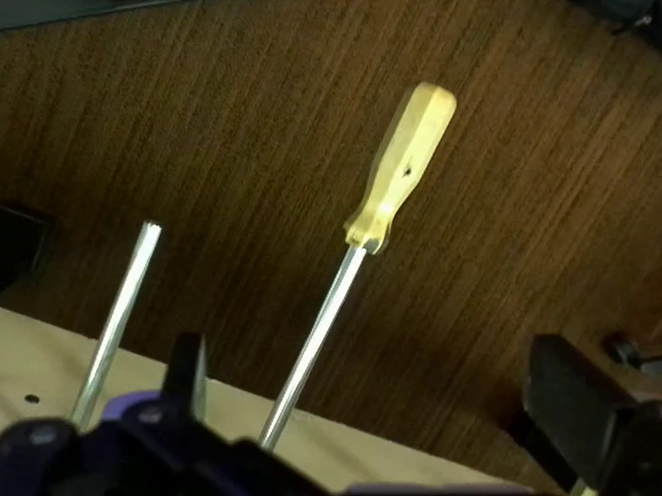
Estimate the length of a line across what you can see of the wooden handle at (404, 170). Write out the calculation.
Physical size ≈ 3.5 cm
Opposite edges: (376, 156), (420, 179)
Size in pixels = √((420 − 376)² + (179 − 156)²) = 50 px
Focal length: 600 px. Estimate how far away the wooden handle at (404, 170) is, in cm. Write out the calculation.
Distance from the camera = focal length × physical size ÷ size in pixels = 600 × 3.5 ÷ 50 = 42.0 cm
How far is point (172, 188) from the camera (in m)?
1.24
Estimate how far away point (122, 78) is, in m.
1.17
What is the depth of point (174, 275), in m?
1.30
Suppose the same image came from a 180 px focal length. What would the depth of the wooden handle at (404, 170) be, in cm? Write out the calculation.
Distance from the camera = focal length × physical size ÷ size in pixels = 180 × 3.5 ÷ 50 = 12.6 cm
